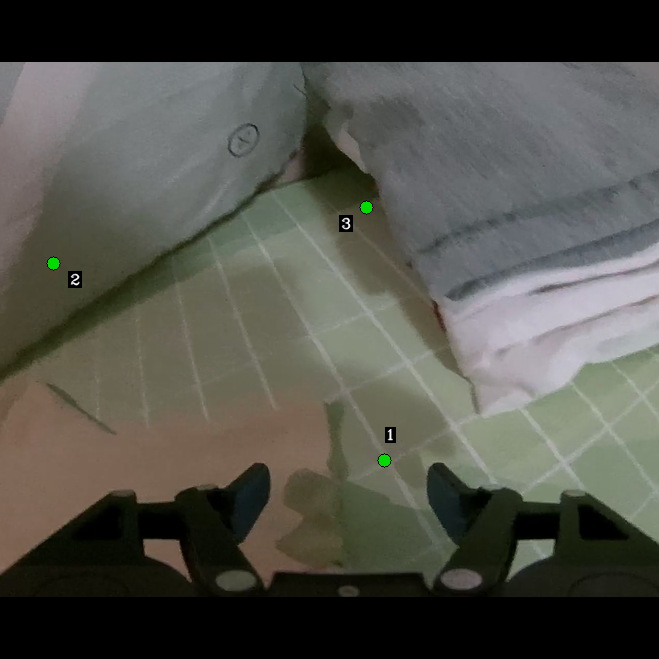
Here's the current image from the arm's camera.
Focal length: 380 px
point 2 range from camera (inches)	9
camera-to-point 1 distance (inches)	7
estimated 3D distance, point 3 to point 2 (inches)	10
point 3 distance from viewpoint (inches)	13
